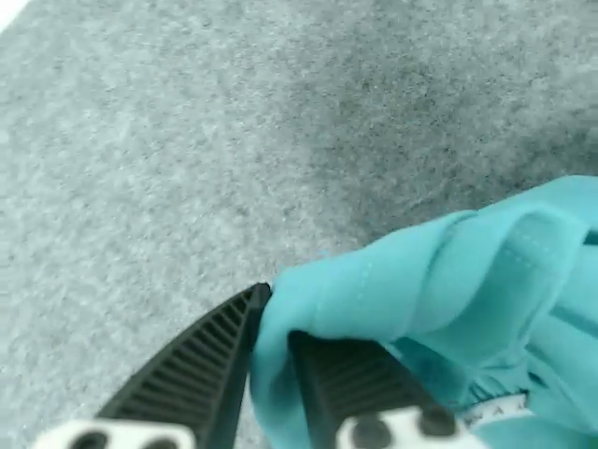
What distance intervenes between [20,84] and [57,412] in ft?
0.71

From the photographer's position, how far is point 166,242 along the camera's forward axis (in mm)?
252

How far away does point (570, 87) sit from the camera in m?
0.20

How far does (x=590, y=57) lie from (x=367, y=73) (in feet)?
0.33

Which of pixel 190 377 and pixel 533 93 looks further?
pixel 533 93

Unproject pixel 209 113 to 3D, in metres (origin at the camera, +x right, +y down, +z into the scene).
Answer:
(-0.051, -0.065, 0.244)

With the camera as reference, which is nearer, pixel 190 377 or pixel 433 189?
pixel 190 377

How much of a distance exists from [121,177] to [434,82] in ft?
0.61

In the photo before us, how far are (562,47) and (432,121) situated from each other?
0.07 meters

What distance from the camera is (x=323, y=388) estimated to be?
91mm

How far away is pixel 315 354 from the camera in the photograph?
10.4cm

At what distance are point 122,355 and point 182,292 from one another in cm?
5.7

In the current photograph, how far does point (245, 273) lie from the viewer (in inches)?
9.41

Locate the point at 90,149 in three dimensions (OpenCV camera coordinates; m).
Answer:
(-0.130, -0.048, 0.265)

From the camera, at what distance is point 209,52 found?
24.4cm

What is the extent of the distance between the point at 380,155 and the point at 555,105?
3.25 inches

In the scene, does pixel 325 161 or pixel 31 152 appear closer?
pixel 325 161

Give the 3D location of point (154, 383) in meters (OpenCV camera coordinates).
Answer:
(-0.030, 0.033, 0.089)

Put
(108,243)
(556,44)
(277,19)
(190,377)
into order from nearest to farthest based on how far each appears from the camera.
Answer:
(190,377) < (556,44) < (277,19) < (108,243)

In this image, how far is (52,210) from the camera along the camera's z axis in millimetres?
273

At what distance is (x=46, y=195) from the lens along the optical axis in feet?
0.90

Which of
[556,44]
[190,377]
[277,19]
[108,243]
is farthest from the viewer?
[108,243]

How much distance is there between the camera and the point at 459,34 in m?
0.21
